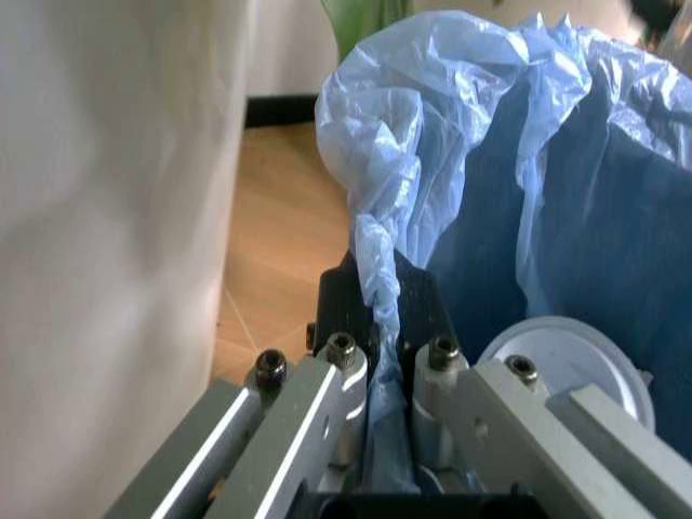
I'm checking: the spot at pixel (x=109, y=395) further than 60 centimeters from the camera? nope
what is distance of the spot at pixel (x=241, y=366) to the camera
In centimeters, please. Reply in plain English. The range from the camera to the spot at pixel (x=241, y=366) is 51.0 centimeters.
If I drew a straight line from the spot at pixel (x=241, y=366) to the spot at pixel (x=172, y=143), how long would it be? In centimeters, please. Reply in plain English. From the spot at pixel (x=241, y=366) to the spot at pixel (x=172, y=143) it is 35.6 centimeters.
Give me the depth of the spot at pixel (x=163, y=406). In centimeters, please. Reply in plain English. Measured from the camera, the spot at pixel (x=163, y=406) is 31.0 centimeters away.
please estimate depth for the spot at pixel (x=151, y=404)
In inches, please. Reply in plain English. The distance between the lens and the spot at pixel (x=151, y=404) is 11.5 inches.
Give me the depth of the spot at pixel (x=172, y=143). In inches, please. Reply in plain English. Looking through the camera, the spot at pixel (x=172, y=143) is about 7.8 inches away.
